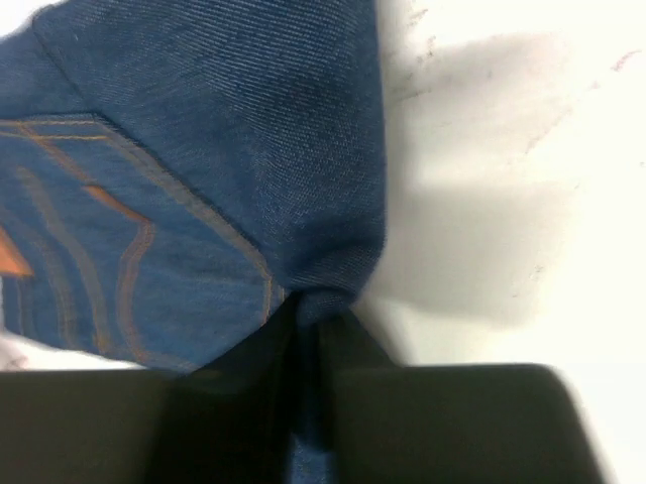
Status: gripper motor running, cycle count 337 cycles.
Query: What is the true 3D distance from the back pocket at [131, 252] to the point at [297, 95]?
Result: ~13.2 centimeters
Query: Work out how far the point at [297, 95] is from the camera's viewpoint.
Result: ~10.7 centimeters
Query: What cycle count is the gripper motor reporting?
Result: The gripper motor is reporting 337 cycles.
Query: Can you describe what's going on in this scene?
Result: A dark gripper at the bottom of the view is pinching a piece of blue denim clothing, which looks like a pair of jeans with a stitched pocket. The fabric is bunched up where it is held, and behind it is a scuffed white surface with soft shadows.
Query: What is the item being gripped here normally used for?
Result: Wearing, as clothing.
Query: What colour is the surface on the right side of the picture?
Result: White, with some dark scuffs.
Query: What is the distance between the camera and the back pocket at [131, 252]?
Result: ~19.5 centimeters
